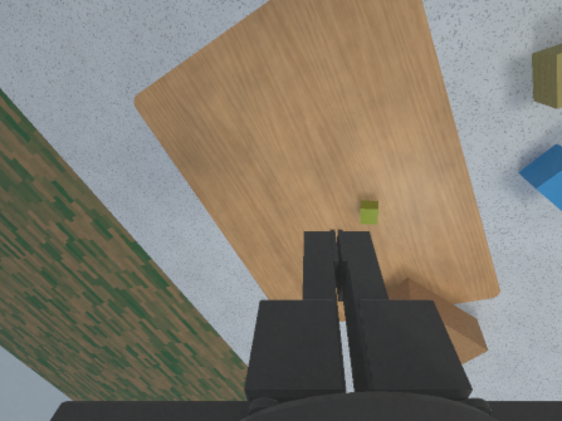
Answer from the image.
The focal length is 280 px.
Depth to the block near (369, 213), please. Give it in m. -> ~0.407 metres
Pixel (289, 47) is how far from the camera, in m? -> ~0.358 metres
how far between the block near (369, 213) and pixel (3, 181)
Give it in m. -> ~2.417 metres
Estimate how far from the lens pixel (457, 264) is. Give it in m. -> ~0.433 metres
Need depth of pixel (116, 20) from the camera. Give it in m. -> ~0.413 metres
What's the depth to pixel (64, 53), in m? -> ~0.463 metres
